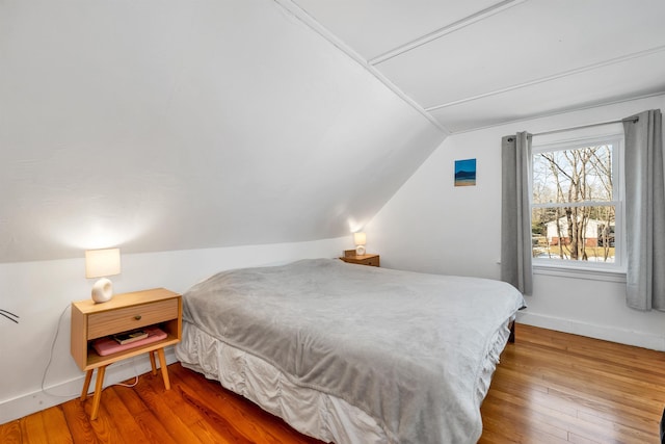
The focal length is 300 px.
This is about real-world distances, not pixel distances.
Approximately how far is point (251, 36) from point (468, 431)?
6.79ft

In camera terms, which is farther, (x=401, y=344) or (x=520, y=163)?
(x=520, y=163)

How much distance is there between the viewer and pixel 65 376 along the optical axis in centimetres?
208

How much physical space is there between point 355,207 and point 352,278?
1249 mm

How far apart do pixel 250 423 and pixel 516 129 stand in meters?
3.76

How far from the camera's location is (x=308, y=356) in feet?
5.21

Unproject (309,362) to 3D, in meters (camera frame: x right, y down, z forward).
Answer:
(-0.12, 0.73, 1.58)

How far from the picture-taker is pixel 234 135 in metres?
2.08

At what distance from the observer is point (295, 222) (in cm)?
338

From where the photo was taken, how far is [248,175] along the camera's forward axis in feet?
8.01

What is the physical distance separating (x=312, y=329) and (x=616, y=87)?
127 inches

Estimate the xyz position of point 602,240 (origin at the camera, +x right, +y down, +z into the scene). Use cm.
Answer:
(279, 19, 313)

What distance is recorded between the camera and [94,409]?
1.86 meters

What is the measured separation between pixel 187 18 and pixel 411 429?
2.02 meters

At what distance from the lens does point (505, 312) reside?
209 cm

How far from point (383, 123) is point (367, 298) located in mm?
1646

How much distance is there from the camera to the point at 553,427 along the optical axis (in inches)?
68.3

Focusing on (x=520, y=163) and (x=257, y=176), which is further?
(x=520, y=163)

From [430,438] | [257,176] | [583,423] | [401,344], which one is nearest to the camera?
[430,438]

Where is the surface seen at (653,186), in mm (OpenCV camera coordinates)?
(2798, -308, 2646)

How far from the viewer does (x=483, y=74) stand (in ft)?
7.63

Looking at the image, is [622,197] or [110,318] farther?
[622,197]

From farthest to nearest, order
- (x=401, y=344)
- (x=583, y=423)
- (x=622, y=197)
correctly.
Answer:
(x=622, y=197), (x=583, y=423), (x=401, y=344)
